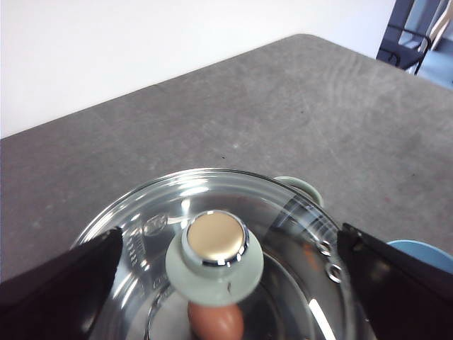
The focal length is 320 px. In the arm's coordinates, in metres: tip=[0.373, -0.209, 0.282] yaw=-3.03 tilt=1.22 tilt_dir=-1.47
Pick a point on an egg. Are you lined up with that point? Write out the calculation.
Egg: pixel (211, 322)
Where the gripper would land if lowered vertically: below the picture
Error right in the picture: about -0.014 m
Error up in the picture: about 0.042 m
Picture right, in the arm's axes = (cos(yaw), sin(yaw)) = (cos(-3.03), sin(-3.03)) = (-0.994, -0.111)
Picture up, in the arm's axes = (-sin(yaw), cos(yaw)) = (0.111, -0.994)
Move = error right * picture right + error up * picture up = -0.014 * (-0.994, -0.111) + 0.042 * (0.111, -0.994) = (0.019, -0.040) m
Goal = tip + move = (0.373, -0.209) + (0.019, -0.040) = (0.392, -0.249) m
Length of the move = sqrt(0.019^2 + (-0.040)^2) = 0.044 m
Lined up (within 0.02 m)? 0.044 >= 0.02, so no
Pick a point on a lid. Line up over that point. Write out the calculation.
Lid: pixel (298, 297)
Where the gripper would land if lowered vertically: below the picture
Error right in the picture: about 0.068 m
Error up in the picture: about 0.074 m
Picture right, in the arm's axes = (cos(yaw), sin(yaw)) = (cos(-3.03), sin(-3.03)) = (-0.994, -0.111)
Picture up, in the arm's axes = (-sin(yaw), cos(yaw)) = (0.111, -0.994)
Move = error right * picture right + error up * picture up = 0.068 * (-0.994, -0.111) + 0.074 * (0.111, -0.994) = (-0.059, -0.081) m
Goal = tip + move = (0.373, -0.209) + (-0.059, -0.081) = (0.314, -0.290) m
Length of the move = sqrt((-0.059)^2 + (-0.081)^2) = 0.100 m
Lined up to begin with (within 0.02 m)? 0.100 >= 0.02, so no
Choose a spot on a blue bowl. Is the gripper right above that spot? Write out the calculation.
Blue bowl: pixel (432, 255)
Where the gripper would land if lowered vertically: below the picture
Error right in the picture: about 0.237 m
Error up in the picture: about 0.136 m
Picture right, in the arm's axes = (cos(yaw), sin(yaw)) = (cos(-3.03), sin(-3.03)) = (-0.994, -0.111)
Picture up, in the arm's axes = (-sin(yaw), cos(yaw)) = (0.111, -0.994)
Move = error right * picture right + error up * picture up = 0.237 * (-0.994, -0.111) + 0.136 * (0.111, -0.994) = (-0.220, -0.161) m
Goal = tip + move = (0.373, -0.209) + (-0.220, -0.161) = (0.153, -0.370) m
Length of the move = sqrt((-0.220)^2 + (-0.161)^2) = 0.273 m
Lined up (within 0.02 m)? 0.273 >= 0.02, so no
